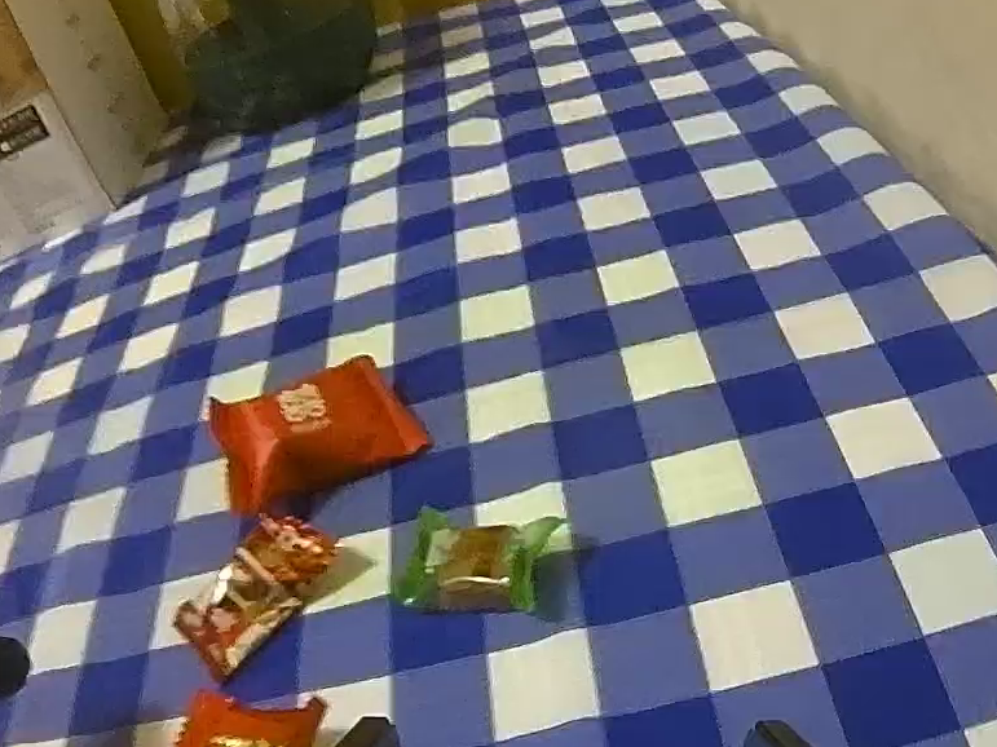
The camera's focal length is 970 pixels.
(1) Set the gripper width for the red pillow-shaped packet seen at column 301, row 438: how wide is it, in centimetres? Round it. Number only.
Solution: 4
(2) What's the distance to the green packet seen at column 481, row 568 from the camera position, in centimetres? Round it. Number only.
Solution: 26
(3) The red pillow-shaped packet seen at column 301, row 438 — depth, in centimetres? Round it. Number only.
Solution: 30
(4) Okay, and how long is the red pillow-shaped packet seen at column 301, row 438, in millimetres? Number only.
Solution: 62
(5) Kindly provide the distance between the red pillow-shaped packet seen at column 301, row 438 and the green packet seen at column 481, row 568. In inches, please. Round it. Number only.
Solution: 3
